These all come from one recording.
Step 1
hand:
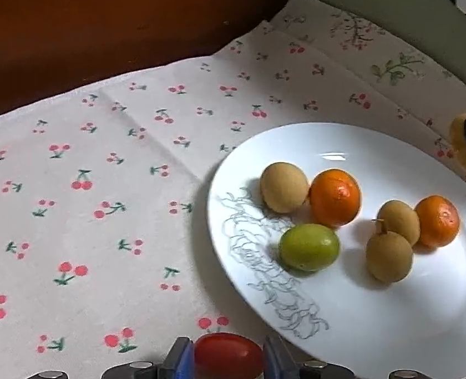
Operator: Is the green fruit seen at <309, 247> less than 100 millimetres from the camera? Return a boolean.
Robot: false
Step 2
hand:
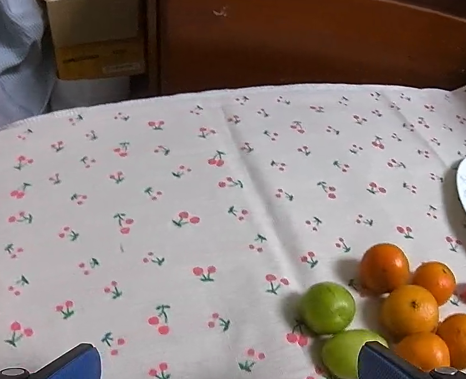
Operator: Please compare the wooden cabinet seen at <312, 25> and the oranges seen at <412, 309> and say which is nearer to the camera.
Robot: the oranges
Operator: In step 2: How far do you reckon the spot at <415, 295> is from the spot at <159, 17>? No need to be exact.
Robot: 354 millimetres
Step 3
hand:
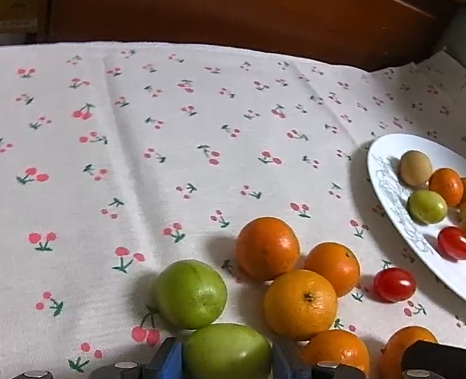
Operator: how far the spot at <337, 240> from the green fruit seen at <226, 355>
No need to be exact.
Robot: 132 millimetres
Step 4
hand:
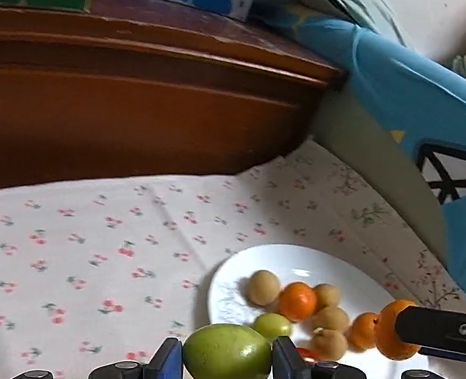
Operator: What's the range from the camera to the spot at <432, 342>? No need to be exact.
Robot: 165 millimetres
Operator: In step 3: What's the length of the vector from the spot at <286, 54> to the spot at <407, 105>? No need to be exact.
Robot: 148 millimetres
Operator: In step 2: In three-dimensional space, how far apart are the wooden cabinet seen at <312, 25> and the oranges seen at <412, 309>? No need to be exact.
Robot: 322 millimetres
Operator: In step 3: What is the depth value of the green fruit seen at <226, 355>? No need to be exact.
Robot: 136 millimetres
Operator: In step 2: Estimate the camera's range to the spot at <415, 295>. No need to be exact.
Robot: 215 millimetres
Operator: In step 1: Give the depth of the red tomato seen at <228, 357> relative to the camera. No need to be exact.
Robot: 147 millimetres
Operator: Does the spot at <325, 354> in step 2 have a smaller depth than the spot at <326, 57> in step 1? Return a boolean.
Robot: true
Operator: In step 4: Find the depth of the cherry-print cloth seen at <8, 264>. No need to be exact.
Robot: 280 millimetres
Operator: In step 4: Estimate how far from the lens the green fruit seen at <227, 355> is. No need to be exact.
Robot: 135 millimetres
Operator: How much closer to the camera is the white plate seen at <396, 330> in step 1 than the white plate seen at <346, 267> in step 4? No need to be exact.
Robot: 218 millimetres
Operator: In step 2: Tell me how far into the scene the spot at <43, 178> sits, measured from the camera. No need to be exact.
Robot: 293 millimetres
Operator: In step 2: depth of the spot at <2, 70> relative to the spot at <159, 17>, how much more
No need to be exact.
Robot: 79 millimetres
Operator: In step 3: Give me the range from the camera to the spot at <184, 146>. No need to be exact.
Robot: 262 millimetres
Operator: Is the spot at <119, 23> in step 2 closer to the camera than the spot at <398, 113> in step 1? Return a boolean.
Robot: false
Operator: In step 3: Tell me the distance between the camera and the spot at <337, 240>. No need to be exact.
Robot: 247 millimetres
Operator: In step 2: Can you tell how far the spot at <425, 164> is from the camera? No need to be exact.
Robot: 353 millimetres
